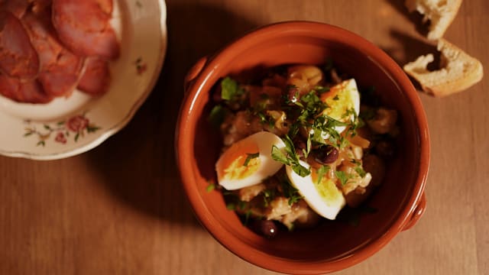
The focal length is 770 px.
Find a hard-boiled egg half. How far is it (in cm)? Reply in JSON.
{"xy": [248, 161], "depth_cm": 52.7}
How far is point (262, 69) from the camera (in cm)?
57.8
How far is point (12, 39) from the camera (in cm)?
59.8
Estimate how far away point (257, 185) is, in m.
0.548
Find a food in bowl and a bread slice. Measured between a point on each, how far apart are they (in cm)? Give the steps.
Food in bowl: at (299, 145), depth ≈ 51.4 cm
Bread slice: at (448, 72), depth ≈ 59.7 cm
Offset in the image plane ≈ 13.4 cm
Depth offset = 59.7 - 51.4 = 8.3 cm
Straight-line distance = √(offset in the image plane² + depth offset²) = √(13.4² + 8.3²) = 15.8 cm
